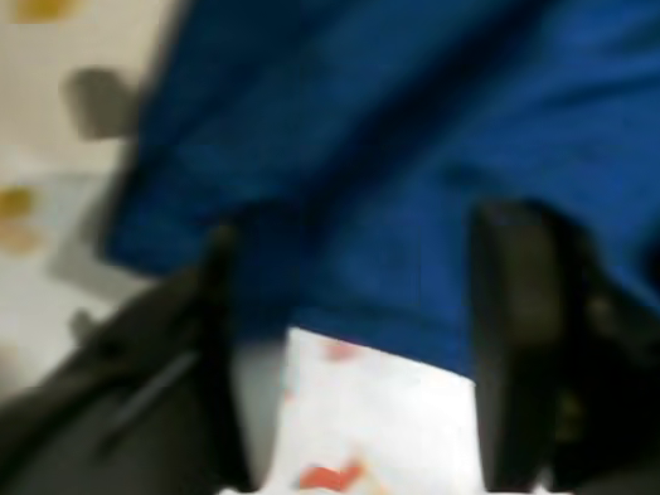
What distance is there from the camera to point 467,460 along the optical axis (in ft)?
0.608

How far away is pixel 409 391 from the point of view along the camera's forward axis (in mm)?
177

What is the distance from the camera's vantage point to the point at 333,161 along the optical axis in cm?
15.5

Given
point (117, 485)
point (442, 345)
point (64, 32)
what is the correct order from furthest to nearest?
point (442, 345)
point (64, 32)
point (117, 485)

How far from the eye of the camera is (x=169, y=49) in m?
0.144

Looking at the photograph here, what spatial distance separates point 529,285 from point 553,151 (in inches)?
3.51

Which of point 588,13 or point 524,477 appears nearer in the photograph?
point 524,477

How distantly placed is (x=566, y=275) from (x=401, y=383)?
0.094m

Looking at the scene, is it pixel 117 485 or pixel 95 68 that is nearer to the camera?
pixel 117 485

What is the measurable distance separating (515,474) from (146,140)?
100 mm

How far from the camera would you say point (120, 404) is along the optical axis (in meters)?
0.076

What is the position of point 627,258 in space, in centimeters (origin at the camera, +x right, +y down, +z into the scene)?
(8.0, 0.3, 17.6)

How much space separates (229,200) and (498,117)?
6.4 centimetres

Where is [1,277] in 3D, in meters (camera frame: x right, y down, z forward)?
(-0.067, 0.007, 0.147)

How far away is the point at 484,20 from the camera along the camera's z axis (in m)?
0.154

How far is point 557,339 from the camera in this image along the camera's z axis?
8.3 centimetres

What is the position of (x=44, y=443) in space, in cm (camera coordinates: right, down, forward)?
(-2.7, 1.9, 6.7)

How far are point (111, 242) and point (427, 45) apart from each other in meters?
0.081

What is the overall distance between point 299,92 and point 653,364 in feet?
0.325

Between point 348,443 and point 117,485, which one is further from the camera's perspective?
point 348,443

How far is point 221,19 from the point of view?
145 mm

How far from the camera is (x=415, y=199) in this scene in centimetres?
15.9

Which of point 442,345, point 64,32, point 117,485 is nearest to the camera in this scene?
point 117,485
